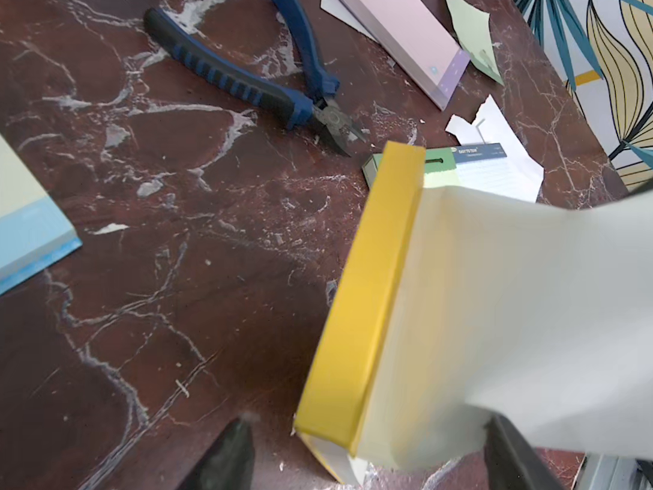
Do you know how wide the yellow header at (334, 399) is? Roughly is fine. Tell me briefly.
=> Side to side, the width of the yellow header at (334, 399) is about 16 millimetres.
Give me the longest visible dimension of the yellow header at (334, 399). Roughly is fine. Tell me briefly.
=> Taking its longest dimension, the yellow header at (334, 399) measures about 90 millimetres.
